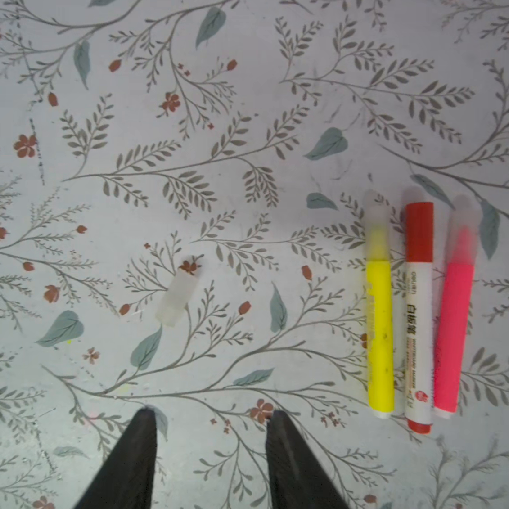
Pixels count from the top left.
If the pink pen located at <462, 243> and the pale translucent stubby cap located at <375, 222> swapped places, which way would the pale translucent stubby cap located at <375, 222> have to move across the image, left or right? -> right
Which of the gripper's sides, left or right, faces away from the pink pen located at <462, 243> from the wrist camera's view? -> left
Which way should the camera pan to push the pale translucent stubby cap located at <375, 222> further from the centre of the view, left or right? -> left
